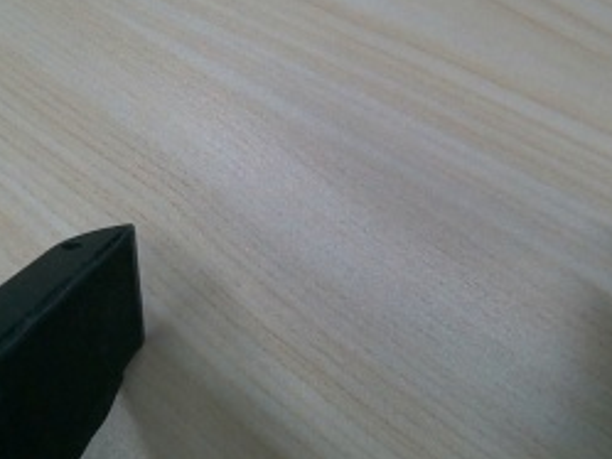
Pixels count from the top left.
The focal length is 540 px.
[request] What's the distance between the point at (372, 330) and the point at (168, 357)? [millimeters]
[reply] ~38 mm
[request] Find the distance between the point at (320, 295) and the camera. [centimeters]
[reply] ~10.3 cm
